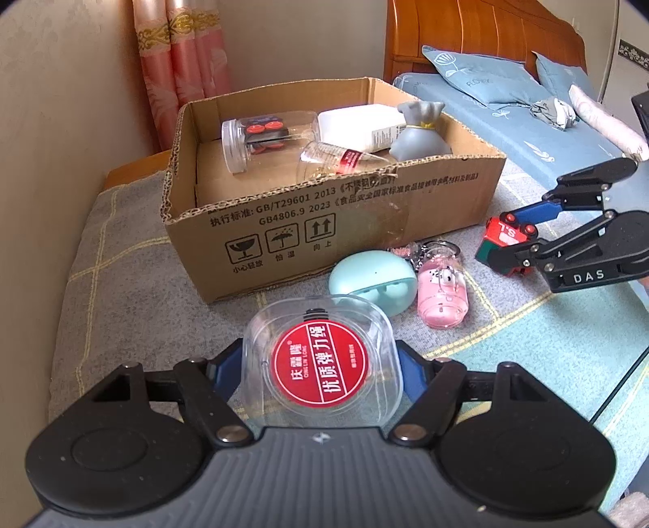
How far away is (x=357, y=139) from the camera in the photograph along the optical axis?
0.892 feet

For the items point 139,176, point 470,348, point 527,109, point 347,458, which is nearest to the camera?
point 347,458

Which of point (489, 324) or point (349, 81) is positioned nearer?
point (489, 324)

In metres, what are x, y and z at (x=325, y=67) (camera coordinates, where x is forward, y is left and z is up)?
(1.149, -0.022, 0.935)

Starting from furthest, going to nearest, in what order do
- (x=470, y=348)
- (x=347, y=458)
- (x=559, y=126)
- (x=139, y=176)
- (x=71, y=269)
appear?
(x=559, y=126) > (x=139, y=176) > (x=71, y=269) > (x=470, y=348) > (x=347, y=458)

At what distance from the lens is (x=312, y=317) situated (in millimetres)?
141

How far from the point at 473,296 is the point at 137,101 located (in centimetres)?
71.0

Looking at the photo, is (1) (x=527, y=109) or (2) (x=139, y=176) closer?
(2) (x=139, y=176)

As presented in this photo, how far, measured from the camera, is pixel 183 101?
53.3 centimetres

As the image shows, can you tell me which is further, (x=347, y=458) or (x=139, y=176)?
(x=139, y=176)

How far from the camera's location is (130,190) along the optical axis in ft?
0.98

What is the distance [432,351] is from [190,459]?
0.541 ft

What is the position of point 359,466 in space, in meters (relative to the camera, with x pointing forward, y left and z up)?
(0.051, -0.008, -0.038)

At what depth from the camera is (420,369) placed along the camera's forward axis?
10.2 cm

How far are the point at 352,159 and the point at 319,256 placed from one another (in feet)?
0.25

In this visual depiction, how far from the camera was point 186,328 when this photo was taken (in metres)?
0.19

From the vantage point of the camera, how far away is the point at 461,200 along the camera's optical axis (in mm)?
215

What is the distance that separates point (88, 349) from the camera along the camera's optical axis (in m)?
0.17

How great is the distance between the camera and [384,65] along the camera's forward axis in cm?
112.2

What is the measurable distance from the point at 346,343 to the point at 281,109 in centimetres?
32.9

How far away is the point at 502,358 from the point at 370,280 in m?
0.11

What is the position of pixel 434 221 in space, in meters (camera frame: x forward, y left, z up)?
(0.224, -0.089, 0.041)

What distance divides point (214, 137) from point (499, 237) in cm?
33.7
